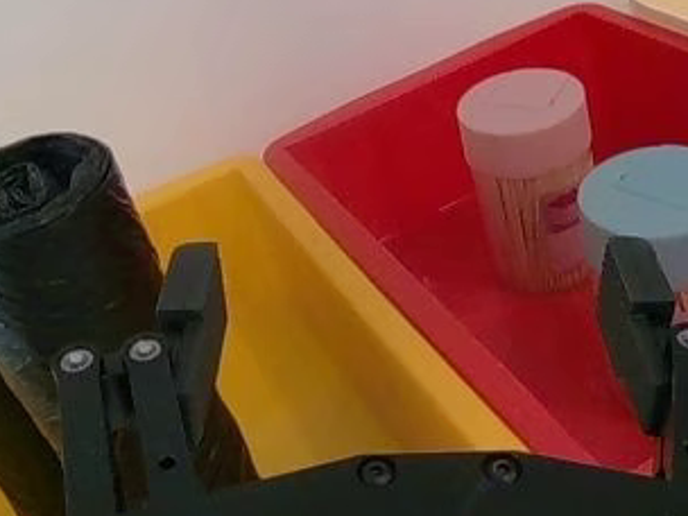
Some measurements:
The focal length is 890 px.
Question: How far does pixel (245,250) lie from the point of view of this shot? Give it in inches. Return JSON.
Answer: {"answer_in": 15.8}

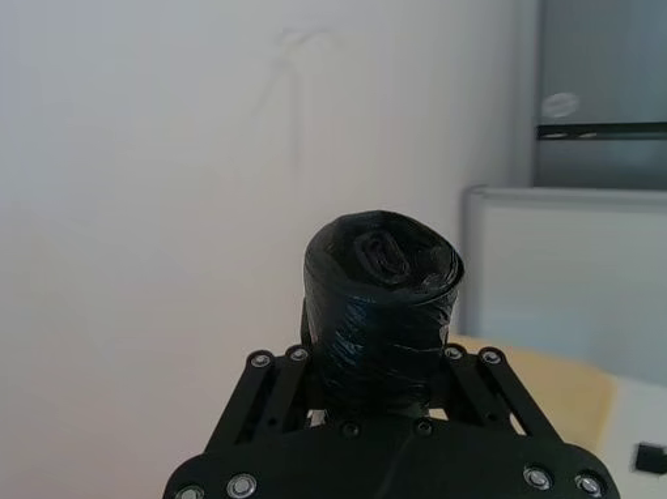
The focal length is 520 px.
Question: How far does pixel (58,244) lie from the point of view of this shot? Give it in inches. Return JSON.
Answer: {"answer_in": 13.0}

